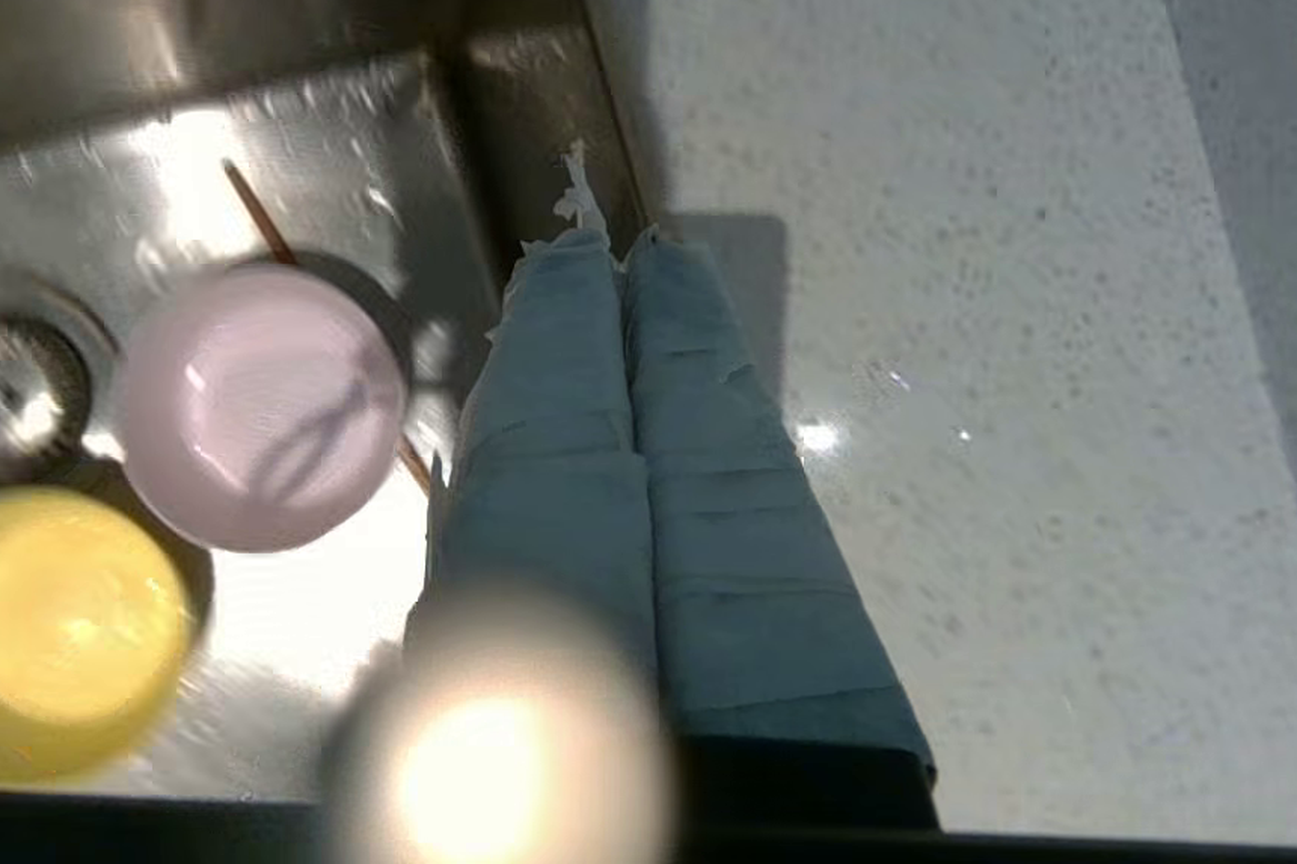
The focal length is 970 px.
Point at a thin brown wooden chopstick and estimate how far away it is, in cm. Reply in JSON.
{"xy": [243, 190], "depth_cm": 44.4}
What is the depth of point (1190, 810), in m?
0.272
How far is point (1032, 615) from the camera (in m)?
0.267
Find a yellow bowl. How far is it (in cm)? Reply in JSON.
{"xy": [35, 635], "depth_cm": 39.0}
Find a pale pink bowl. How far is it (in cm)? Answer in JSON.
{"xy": [263, 389], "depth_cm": 42.6}
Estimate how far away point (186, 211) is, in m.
0.440
